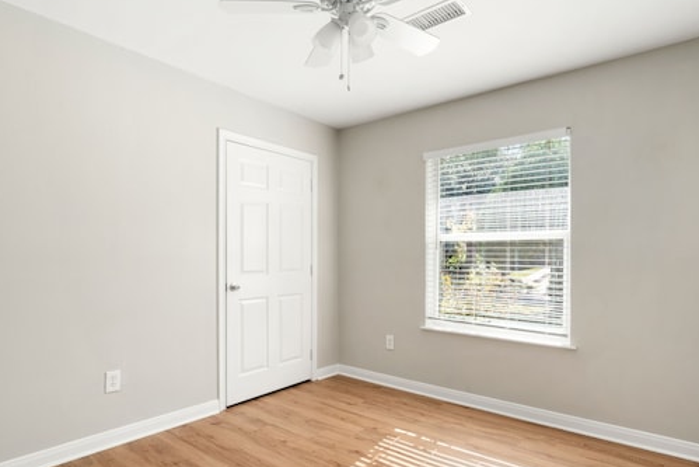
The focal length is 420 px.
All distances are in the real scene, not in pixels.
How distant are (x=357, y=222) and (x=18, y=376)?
2.80 m

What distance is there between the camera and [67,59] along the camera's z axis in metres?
2.49

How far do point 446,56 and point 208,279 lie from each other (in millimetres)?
2277

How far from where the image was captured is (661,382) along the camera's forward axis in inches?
98.8

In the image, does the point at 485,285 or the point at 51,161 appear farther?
the point at 485,285

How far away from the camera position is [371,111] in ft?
12.5

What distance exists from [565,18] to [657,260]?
1.51 m

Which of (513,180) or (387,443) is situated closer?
(387,443)

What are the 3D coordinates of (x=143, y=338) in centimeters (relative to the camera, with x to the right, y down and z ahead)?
(-136, 70, 276)

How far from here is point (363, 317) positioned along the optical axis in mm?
4047

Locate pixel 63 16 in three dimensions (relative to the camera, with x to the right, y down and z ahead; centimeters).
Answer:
(-158, -120, 240)

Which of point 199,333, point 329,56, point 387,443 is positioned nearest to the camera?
point 329,56

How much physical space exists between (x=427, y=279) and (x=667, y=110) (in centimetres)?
198

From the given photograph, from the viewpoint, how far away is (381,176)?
3.97 meters

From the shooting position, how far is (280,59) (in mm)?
2849

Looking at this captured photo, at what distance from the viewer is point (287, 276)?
12.4 feet

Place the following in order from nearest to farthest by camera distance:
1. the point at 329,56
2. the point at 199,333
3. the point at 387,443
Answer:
the point at 329,56
the point at 387,443
the point at 199,333

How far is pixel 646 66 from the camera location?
2.67 metres

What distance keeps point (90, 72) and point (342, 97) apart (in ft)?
5.78

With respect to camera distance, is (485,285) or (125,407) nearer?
(125,407)

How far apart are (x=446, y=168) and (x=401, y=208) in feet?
1.71

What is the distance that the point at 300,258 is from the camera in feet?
12.8

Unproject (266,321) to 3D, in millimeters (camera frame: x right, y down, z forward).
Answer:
(-705, 757, 3559)
